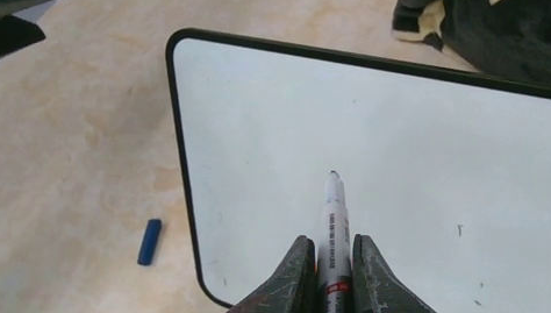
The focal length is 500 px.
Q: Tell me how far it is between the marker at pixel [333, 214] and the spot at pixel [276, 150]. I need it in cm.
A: 13.9 cm
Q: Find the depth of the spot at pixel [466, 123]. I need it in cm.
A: 23.0 cm
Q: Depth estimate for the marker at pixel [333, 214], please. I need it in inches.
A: 6.5 in
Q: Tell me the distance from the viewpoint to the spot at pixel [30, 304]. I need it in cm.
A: 47.5 cm
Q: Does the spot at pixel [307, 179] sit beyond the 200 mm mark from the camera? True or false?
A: true
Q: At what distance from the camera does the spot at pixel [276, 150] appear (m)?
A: 0.301 m
